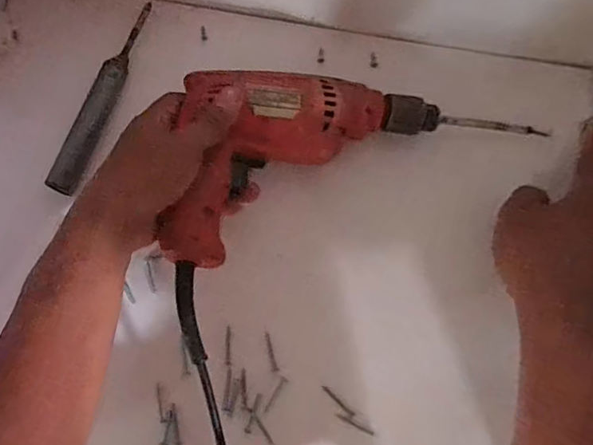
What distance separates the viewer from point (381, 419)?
444mm

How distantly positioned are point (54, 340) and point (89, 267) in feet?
0.154

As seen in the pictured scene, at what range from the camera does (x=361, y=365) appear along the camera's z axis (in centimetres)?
45.2

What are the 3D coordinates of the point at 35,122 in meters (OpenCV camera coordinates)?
(-0.235, -0.090, 0.434)

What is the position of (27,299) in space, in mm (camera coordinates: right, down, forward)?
(-160, 47, 292)

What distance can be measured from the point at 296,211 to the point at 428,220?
11.3 cm

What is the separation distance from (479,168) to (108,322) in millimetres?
329

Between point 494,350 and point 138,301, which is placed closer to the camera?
point 138,301

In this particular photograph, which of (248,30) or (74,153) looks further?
(248,30)

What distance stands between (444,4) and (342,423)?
34.9 centimetres

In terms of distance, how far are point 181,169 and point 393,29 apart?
0.247m

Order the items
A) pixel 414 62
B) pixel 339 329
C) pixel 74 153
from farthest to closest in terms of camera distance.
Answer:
pixel 414 62
pixel 339 329
pixel 74 153

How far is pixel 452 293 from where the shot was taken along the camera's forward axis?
471 mm

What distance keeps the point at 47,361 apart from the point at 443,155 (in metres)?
0.349

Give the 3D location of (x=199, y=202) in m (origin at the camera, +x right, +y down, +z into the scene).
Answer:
(-0.069, -0.014, 0.367)

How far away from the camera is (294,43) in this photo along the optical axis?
19.11 inches

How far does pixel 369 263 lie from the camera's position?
18.22 inches

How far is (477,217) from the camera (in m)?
0.478

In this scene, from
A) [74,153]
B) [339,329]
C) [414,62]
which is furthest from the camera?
[414,62]

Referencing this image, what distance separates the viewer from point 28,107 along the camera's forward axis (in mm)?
430

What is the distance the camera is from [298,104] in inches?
16.07

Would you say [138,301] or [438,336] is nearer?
[138,301]

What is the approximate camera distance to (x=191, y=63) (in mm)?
460
